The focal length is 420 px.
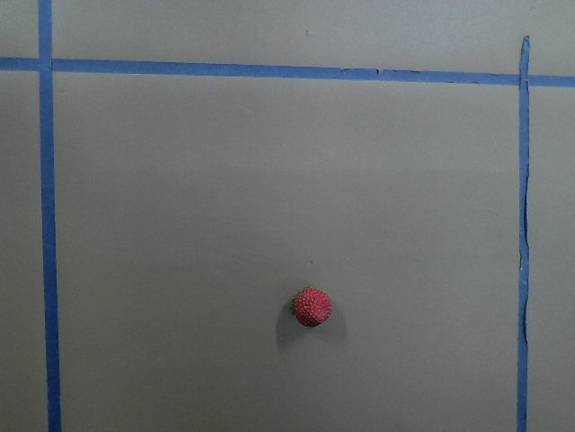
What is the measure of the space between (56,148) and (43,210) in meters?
0.049

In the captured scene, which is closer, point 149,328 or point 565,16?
point 149,328

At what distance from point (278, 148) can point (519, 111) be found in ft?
0.718

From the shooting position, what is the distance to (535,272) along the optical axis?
14.80 inches

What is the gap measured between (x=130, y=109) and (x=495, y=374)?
38.5 centimetres

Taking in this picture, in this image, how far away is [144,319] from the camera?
33.3 cm

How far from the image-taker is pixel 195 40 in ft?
1.092

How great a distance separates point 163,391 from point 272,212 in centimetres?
16.8

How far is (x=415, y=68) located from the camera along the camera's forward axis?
14.06 inches

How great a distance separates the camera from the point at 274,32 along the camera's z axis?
34.1cm

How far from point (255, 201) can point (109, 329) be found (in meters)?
0.154

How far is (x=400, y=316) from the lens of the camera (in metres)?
0.361

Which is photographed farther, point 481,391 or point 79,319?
point 481,391

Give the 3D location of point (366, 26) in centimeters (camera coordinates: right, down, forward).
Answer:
(6.6, -16.1, 35.1)

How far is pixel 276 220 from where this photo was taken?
1.131 ft

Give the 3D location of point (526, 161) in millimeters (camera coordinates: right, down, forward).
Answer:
(213, -51, 372)

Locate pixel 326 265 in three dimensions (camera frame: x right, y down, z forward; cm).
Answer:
(3.2, 3.9, 35.1)

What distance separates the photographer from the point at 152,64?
1.080ft

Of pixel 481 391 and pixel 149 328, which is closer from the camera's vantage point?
pixel 149 328

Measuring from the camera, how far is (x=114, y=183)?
1.075 feet

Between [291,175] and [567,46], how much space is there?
0.278 meters
